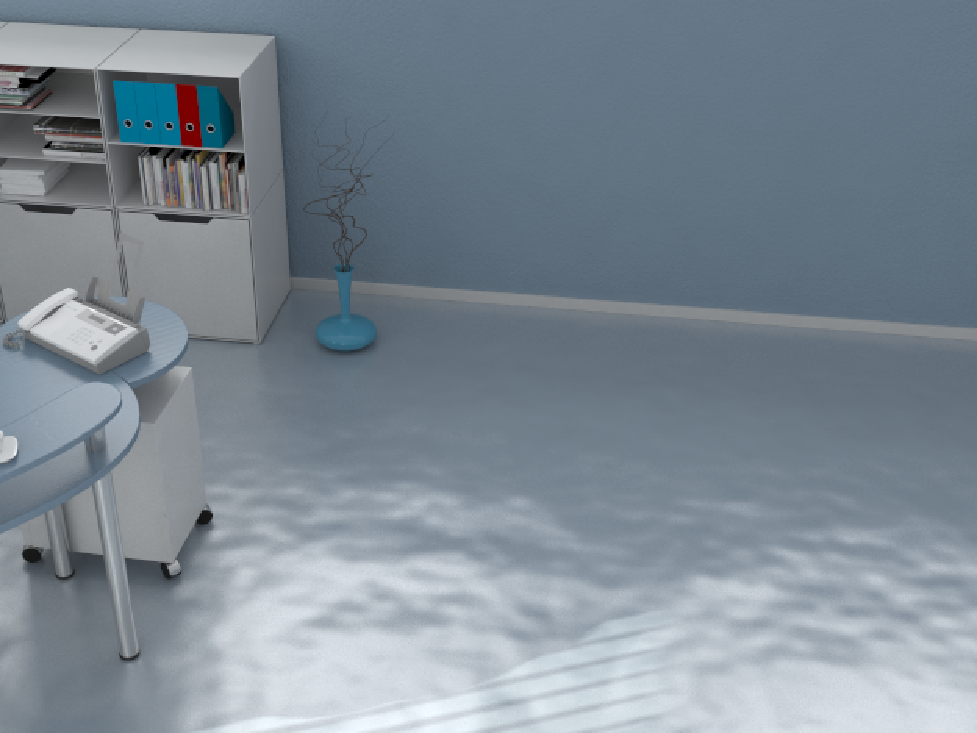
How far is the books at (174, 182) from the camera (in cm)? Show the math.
Edges: (171, 149), (175, 206)
True span ≈ 23.4 cm
Span in the image = √((175 − 171)² + (206 − 149)²) = 57 px
Focal length ≈ 1390 px
Distance from the camera = focal length × true span ÷ span in the image = 1390 × 23.4 ÷ 57 = 570.6 cm
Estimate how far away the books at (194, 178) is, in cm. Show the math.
Edges: (194, 155), (194, 208)
True span ≈ 21.4 cm
Span in the image = 208 − 155 = 53 px
Distance from the camera = focal length × true span ÷ span in the image = 1390 × 21.4 ÷ 53 = 561.2 cm
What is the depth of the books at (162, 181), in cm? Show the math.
Edges: (159, 148), (162, 206)
True span ≈ 23.4 cm
Span in the image = √((162 − 159)² + (206 − 148)²) = 58 px
Distance from the camera = focal length × true span ÷ span in the image = 1390 × 23.4 ÷ 58 = 560.8 cm
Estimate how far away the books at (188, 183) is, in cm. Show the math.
Edges: (187, 151), (190, 210)
True span ≈ 23.6 cm
Span in the image = √((190 − 187)² + (210 − 151)²) = 59 px
Distance from the camera = focal length × true span ÷ span in the image = 1390 × 23.6 ÷ 59 = 556.0 cm
